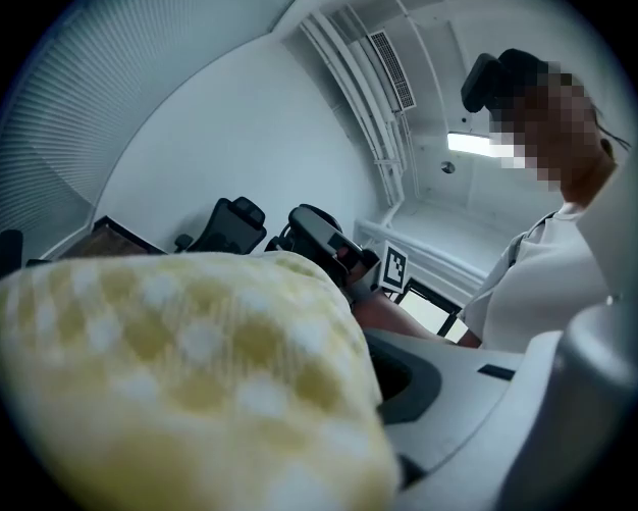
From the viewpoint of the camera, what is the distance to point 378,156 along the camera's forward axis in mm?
1911

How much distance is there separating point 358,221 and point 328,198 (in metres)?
0.796

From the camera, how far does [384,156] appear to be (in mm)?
1887

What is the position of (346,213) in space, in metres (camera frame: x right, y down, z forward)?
(0.445, -0.690, 2.461)

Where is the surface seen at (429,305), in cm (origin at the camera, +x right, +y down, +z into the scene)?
(174.3, 79.6, 206.4)

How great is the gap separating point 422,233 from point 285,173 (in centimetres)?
220.3

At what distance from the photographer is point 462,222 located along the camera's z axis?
187.4cm

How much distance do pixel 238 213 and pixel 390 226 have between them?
224.3cm

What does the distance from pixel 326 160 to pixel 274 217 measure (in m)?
1.033

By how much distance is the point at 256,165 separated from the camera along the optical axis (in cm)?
141.1

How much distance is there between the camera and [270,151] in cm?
142.3

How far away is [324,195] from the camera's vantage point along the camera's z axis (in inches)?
81.73

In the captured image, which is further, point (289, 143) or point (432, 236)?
point (432, 236)

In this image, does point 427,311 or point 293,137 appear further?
point 427,311

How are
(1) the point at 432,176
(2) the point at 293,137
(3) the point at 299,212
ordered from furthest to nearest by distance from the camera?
(1) the point at 432,176, (2) the point at 293,137, (3) the point at 299,212

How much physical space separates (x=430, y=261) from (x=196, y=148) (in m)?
2.911

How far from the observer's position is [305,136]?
155.1 cm

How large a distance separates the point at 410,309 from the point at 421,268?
2.227 feet

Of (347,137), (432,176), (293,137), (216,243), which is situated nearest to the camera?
(216,243)

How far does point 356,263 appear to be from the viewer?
7.67 inches

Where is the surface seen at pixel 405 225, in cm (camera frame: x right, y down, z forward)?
(148.7, -51.0, 242.8)

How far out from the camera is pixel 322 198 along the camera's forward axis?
207.9 centimetres

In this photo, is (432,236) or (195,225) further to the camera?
(432,236)
